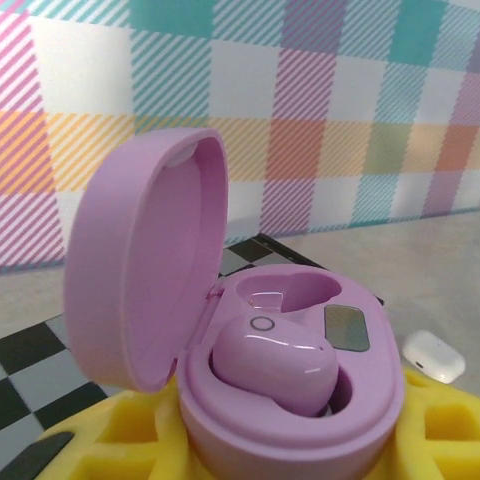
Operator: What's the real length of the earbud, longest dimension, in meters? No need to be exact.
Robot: 0.02 m
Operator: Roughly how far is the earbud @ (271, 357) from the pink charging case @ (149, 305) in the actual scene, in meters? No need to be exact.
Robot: 0.03 m
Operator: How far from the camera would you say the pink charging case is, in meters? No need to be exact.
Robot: 0.08 m
